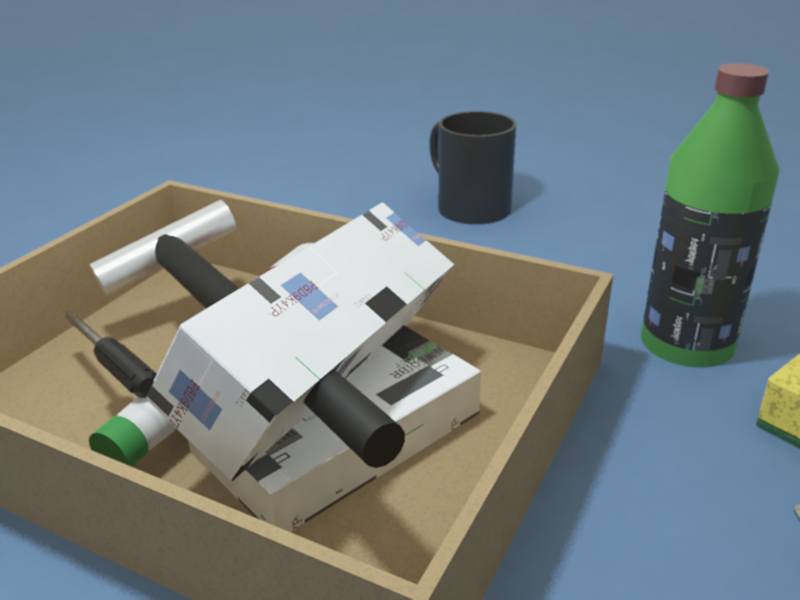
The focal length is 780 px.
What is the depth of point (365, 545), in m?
0.434
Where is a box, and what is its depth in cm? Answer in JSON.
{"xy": [292, 336], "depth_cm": 42.0}
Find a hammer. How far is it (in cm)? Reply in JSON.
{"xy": [212, 287], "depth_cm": 51.5}
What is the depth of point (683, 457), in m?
0.493
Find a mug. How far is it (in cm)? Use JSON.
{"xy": [474, 166], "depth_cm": 75.2}
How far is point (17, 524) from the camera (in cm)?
45.6
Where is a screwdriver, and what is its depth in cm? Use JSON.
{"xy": [117, 359], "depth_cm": 48.8}
